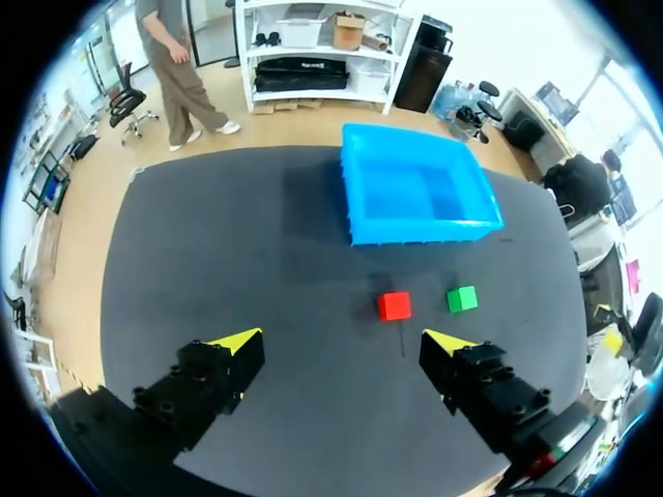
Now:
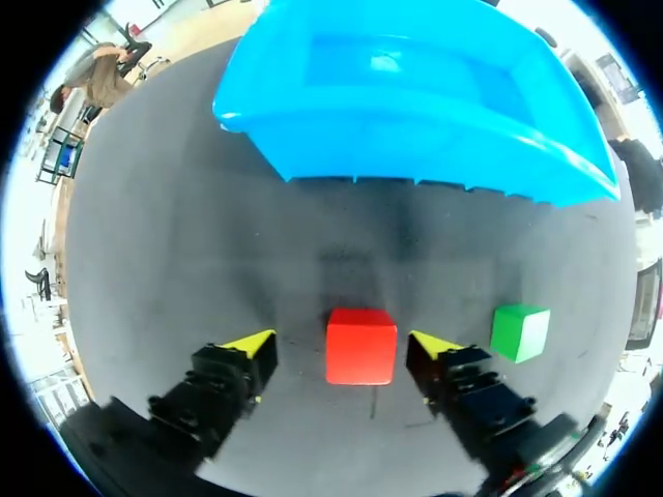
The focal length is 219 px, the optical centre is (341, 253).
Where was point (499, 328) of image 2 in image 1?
[451, 300]
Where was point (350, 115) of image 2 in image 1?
[392, 225]
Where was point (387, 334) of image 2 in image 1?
[404, 295]
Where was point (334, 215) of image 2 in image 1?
[373, 259]
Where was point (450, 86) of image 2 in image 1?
[414, 193]
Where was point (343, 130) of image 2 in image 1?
[387, 229]
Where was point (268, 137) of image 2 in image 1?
[364, 229]
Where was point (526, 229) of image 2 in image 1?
[456, 256]
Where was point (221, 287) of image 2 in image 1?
[324, 293]
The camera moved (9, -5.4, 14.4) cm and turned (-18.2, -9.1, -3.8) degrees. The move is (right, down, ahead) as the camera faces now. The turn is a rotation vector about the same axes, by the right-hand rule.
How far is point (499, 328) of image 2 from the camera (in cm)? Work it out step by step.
Match in image 1: (451, 300)
Lens distortion: too large to triangulate
Depth by eye ≈ 10.5 cm
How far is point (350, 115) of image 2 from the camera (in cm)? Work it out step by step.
Match in image 1: (392, 225)
Lens distortion: too large to triangulate
Depth by eye ≈ 5.2 cm
